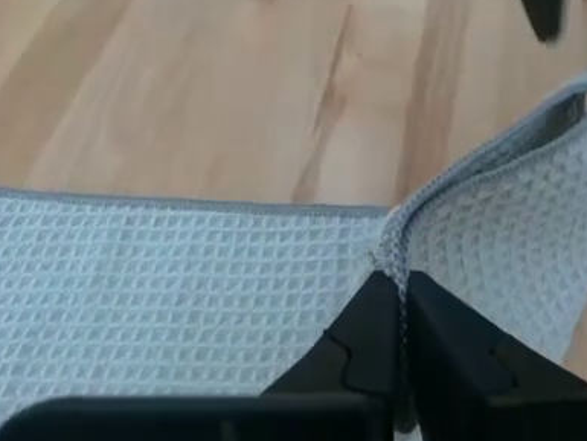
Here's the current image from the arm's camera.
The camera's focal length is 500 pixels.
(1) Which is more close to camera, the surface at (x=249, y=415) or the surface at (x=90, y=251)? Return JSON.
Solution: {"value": "surface at (x=249, y=415)"}
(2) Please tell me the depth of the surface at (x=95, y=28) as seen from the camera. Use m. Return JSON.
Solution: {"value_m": 0.319}
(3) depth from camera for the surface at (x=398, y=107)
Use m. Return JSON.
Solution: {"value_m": 0.259}
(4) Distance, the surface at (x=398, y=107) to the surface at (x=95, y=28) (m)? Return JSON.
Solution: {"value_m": 0.197}
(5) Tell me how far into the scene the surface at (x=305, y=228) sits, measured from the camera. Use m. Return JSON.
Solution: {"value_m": 0.233}
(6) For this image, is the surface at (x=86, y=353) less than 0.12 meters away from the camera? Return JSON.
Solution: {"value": false}
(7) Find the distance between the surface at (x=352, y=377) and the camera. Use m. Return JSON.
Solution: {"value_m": 0.062}
